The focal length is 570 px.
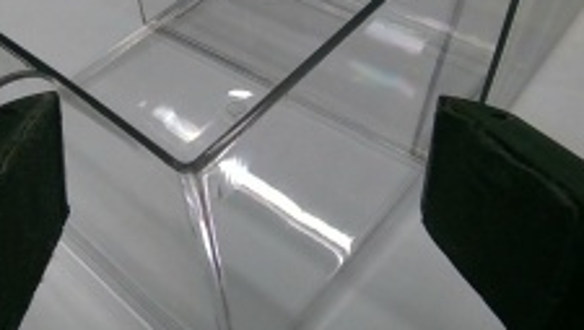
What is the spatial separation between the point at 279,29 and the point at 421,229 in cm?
10.8

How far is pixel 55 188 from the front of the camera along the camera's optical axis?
0.090 meters

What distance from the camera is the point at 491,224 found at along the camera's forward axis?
90mm

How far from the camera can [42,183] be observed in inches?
3.31

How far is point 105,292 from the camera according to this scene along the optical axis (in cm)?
17.4

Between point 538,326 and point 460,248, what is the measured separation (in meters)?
0.018

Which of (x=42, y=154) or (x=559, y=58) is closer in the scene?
(x=42, y=154)

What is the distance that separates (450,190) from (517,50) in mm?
99

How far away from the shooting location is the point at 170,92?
0.232 meters

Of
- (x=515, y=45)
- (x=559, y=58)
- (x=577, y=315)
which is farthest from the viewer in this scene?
(x=559, y=58)

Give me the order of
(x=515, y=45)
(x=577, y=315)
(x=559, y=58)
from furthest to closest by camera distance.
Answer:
(x=559, y=58) → (x=515, y=45) → (x=577, y=315)

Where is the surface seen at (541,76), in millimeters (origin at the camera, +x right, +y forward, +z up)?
(97, 240, 36)

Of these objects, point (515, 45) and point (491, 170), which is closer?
point (491, 170)

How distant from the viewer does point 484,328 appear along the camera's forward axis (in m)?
0.172

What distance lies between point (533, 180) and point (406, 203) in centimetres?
11.6

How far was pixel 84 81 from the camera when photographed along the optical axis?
0.235m

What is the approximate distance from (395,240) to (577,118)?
0.090m

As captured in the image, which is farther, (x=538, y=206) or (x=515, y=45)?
(x=515, y=45)

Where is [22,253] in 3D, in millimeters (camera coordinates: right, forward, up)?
(-38, 76, -13)

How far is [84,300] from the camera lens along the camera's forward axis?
17.2 centimetres

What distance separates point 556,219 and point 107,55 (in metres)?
0.212

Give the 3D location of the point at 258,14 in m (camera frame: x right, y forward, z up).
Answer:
(-0.015, 0.250, 0.068)

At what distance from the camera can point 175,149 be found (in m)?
0.212
